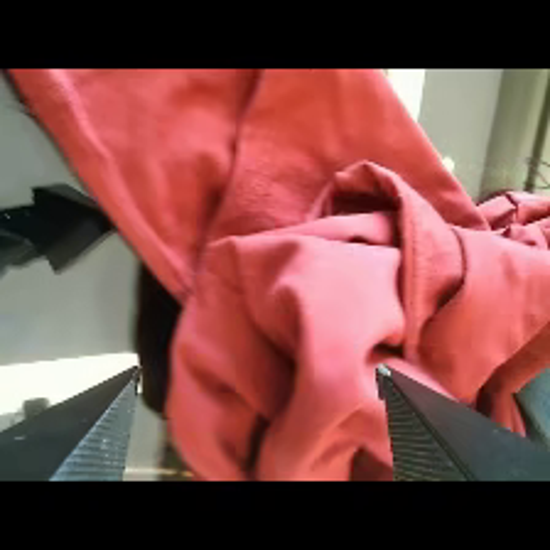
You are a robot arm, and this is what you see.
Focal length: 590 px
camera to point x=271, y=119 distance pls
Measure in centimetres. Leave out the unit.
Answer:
27
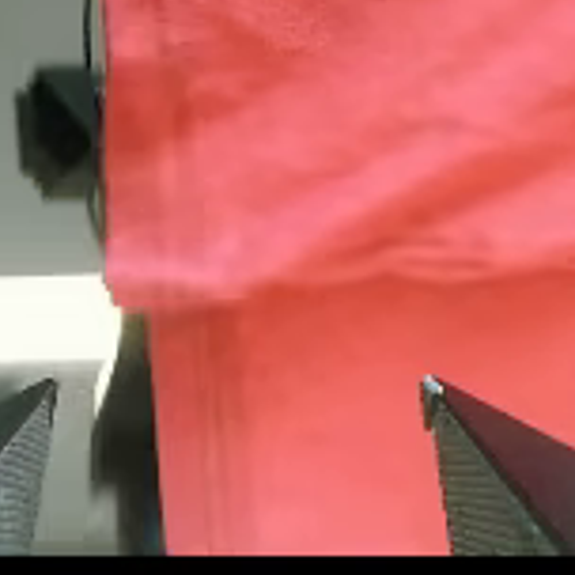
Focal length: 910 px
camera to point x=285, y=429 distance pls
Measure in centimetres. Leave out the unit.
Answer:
29
